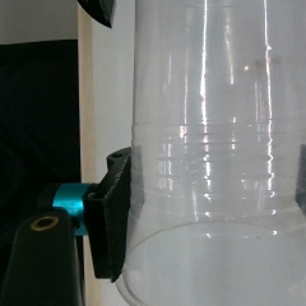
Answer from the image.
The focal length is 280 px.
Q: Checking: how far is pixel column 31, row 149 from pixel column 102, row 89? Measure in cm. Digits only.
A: 18.8
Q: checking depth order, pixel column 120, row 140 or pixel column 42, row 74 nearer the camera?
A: pixel column 120, row 140
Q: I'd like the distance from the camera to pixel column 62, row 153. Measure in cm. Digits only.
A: 38.0
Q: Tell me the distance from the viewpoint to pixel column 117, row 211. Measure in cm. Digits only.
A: 9.0
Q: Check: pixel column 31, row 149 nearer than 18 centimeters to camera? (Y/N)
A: N
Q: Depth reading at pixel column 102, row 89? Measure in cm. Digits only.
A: 24.1
